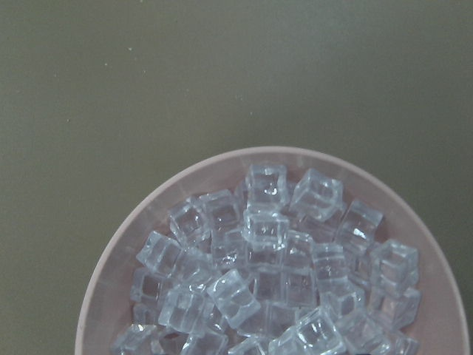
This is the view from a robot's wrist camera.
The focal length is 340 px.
direction to move the pink bowl at (439, 327) to reach the ice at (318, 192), left or right: left
Vertical direction of the ice from the pink bowl at (439, 327) in the frame: up
